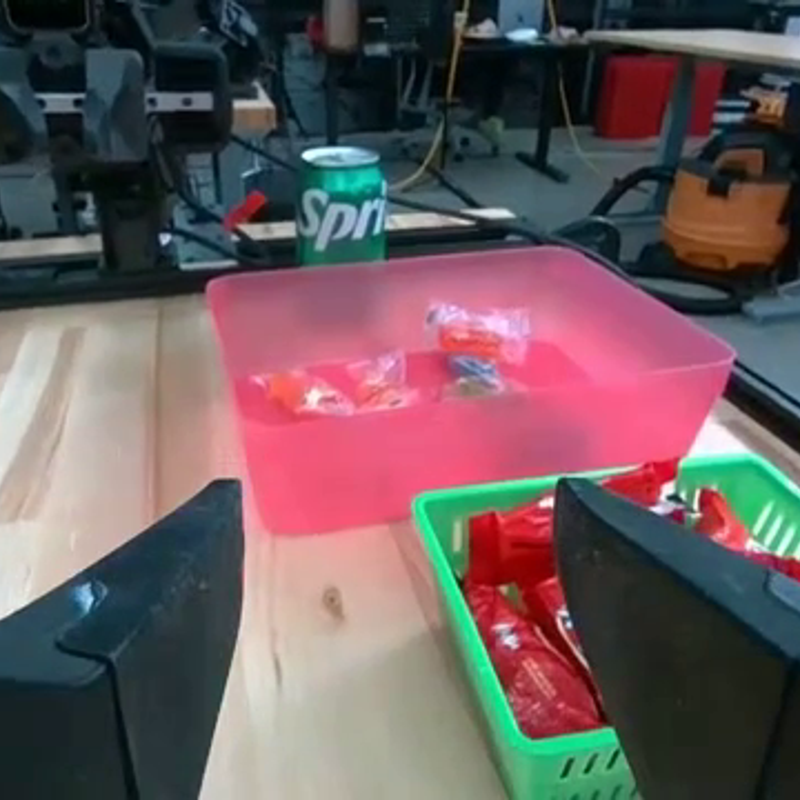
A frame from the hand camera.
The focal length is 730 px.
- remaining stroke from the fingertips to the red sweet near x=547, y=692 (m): 0.091
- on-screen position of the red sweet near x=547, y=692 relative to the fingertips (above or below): below
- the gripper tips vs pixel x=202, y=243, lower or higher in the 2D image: lower
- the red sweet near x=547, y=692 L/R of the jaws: right
